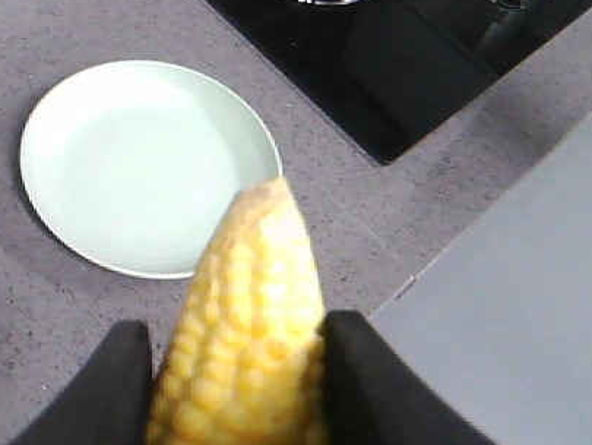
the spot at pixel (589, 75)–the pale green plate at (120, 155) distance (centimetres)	52.2
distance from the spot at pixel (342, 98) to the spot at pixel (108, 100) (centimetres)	21.5
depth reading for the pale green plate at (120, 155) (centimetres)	55.3
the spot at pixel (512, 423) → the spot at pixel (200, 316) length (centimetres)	156.3
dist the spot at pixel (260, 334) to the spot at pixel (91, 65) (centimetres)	54.3
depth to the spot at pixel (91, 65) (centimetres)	60.0
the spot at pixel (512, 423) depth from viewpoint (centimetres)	155.1
